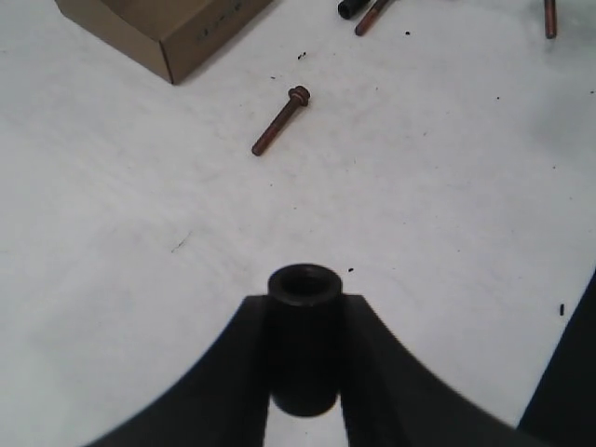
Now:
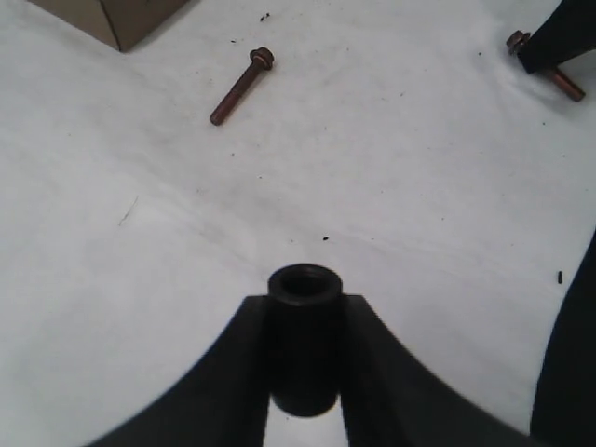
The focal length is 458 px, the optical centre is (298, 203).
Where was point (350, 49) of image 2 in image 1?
[379, 89]
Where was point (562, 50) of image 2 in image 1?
moved
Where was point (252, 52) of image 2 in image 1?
[291, 90]
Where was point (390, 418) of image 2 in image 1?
on the gripper
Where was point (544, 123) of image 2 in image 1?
[555, 166]
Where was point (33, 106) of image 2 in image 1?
[95, 133]
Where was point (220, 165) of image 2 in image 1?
[259, 193]
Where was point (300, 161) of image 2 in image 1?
[331, 193]
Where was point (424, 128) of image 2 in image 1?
[444, 166]
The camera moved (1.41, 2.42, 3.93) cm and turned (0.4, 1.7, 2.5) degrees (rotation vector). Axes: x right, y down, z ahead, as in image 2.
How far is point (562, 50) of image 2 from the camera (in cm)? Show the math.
Same point in image 1: it moved, so can't triangulate
Depth by eye ≈ 34.6 cm
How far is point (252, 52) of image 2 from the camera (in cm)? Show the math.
Same point in image 1: (291, 90)
Lens distortion: small
With the camera's turn undone = (291, 90) rotated by (-0.4, -1.7, -2.5) degrees = (273, 94)
Disparity in y = 94 - 52 = 42 px
Pixels from centre = 94 - 203 = -109 px
Depth = (focal length · move down - pixels from centre · move ahead) / disparity = (458 · 2.42 - (-109) · 3.93) / 42 = (1108.36 - (-428.37)) / 42 = 1536.73 / 42 = 36.6 cm
